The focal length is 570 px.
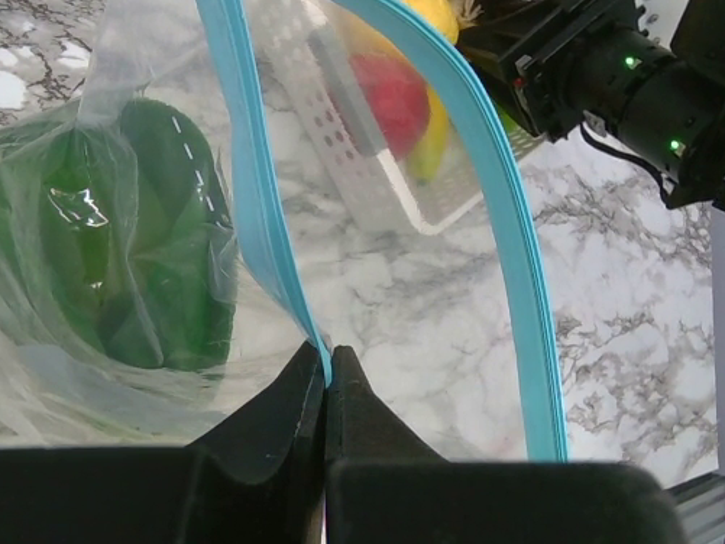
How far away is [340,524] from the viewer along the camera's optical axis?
3.2cm

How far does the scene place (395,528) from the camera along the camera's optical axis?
3.1 cm

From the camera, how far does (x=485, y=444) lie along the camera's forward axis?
1.661 ft

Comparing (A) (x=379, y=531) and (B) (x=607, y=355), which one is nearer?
(A) (x=379, y=531)

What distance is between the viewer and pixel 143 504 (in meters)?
0.032

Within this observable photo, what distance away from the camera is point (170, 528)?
0.112ft

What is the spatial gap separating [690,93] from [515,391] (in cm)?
30.7

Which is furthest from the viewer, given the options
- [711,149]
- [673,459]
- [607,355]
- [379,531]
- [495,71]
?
[673,459]

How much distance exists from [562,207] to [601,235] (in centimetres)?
7.2

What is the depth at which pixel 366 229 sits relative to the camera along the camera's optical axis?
0.443 m

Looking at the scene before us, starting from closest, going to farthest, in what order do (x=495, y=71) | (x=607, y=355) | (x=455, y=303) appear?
(x=495, y=71) → (x=455, y=303) → (x=607, y=355)

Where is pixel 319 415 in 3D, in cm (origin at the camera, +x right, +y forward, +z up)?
(-0.7, 9.5, -2.4)

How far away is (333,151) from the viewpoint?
409mm

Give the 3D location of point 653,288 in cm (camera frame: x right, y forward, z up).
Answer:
(34.8, 68.0, -2.0)

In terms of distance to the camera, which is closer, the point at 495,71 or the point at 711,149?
the point at 711,149

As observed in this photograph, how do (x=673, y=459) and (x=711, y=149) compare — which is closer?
(x=711, y=149)

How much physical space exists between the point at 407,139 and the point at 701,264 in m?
0.570

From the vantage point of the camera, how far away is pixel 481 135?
0.160m

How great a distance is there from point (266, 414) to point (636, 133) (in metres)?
0.314

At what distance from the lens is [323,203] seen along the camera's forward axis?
421mm

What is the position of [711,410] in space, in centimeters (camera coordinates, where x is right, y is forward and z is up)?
(46.4, 75.1, -18.4)

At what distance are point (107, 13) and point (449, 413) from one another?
386 millimetres

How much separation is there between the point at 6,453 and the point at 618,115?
1.208 ft
